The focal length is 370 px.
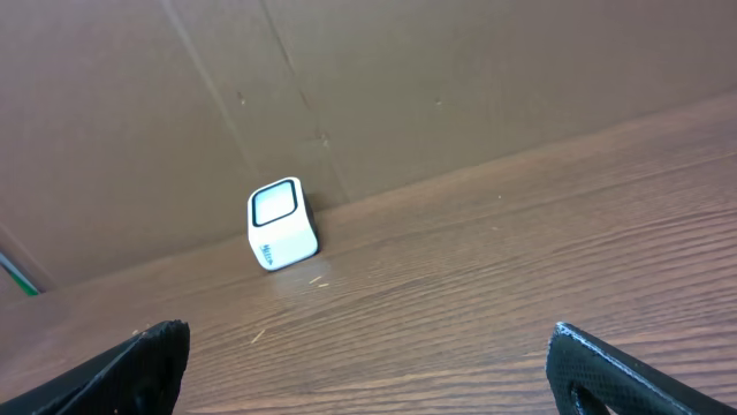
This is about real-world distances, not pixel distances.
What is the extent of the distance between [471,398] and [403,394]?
0.174 ft

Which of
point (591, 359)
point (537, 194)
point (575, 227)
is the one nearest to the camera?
point (591, 359)

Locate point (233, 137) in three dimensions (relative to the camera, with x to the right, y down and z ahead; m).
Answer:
(-0.228, -0.118, 0.645)

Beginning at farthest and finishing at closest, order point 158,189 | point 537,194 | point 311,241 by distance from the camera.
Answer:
point 158,189 > point 311,241 > point 537,194

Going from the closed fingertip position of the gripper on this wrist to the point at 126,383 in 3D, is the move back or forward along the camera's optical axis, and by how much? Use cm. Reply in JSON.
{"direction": "back", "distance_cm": 2.2}

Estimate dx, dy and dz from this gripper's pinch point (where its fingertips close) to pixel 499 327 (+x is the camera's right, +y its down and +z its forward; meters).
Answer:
(0.113, 0.068, 0.218)

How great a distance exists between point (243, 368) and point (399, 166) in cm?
38.8

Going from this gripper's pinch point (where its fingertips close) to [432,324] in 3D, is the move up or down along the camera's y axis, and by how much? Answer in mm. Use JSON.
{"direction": "down", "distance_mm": 74}

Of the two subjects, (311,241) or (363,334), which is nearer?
(363,334)

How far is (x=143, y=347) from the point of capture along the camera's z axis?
78mm

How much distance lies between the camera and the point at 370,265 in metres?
0.47

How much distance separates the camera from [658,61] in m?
0.52

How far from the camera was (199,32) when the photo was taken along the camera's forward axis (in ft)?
1.87

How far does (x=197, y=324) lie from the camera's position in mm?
493

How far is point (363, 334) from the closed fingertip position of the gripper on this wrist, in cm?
28.6

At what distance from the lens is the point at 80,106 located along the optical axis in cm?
65.2

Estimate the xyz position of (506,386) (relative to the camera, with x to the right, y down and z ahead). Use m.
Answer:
(0.101, 0.129, 0.266)

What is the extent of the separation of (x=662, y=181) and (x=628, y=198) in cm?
4.5

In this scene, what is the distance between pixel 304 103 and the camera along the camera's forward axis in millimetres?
605

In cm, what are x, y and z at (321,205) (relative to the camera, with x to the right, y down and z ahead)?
(-7.9, 0.0, 68.7)

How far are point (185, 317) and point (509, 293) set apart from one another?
16.97 inches

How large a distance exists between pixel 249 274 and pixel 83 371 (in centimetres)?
51.9

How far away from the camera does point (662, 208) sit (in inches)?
14.40

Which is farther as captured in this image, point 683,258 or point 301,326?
point 301,326

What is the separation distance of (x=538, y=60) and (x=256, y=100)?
1.433ft

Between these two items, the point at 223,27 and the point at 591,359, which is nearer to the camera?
the point at 591,359

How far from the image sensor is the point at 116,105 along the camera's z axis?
25.34 inches
